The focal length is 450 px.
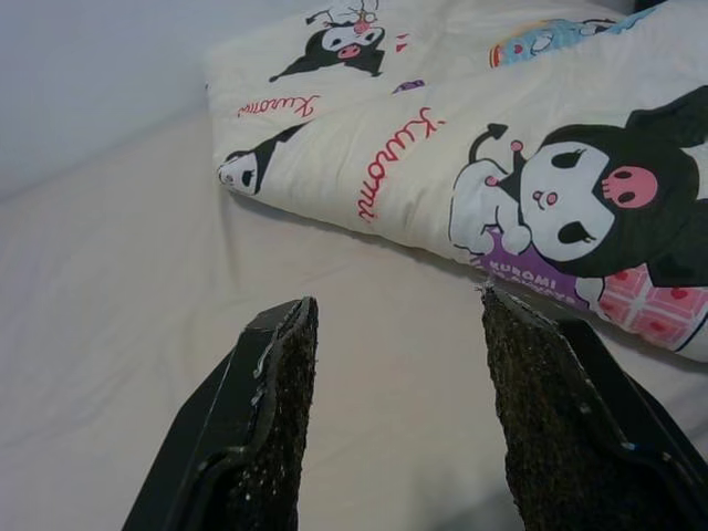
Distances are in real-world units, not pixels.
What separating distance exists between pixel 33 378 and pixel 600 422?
67.4 cm

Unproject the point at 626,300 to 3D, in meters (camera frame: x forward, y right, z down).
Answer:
(0.328, 0.196, 0.023)

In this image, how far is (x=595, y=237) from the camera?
334 mm

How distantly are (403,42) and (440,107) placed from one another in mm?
325

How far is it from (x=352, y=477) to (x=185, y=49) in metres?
0.821

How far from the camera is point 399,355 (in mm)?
428

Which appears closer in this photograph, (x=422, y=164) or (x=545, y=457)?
(x=545, y=457)

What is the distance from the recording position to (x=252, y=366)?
7.3 centimetres

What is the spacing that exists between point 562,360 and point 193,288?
1.841ft

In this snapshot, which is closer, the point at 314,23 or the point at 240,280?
the point at 240,280

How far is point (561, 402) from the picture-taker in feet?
0.226

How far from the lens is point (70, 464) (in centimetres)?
46.8

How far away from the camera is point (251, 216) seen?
0.629 metres

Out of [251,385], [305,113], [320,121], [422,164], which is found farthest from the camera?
[305,113]

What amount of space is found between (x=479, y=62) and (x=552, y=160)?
1.042ft

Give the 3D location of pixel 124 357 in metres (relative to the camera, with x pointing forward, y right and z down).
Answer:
(0.538, -0.278, 0.107)

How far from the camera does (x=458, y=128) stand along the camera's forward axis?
0.435 metres

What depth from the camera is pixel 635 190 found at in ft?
1.089

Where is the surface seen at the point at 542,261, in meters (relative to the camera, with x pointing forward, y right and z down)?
(0.359, 0.147, -0.005)

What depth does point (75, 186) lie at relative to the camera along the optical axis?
33.77 inches

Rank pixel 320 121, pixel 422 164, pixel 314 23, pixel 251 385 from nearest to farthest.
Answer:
pixel 251 385 → pixel 422 164 → pixel 320 121 → pixel 314 23

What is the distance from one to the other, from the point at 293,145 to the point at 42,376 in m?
0.421

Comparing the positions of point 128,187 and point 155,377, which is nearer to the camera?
point 155,377
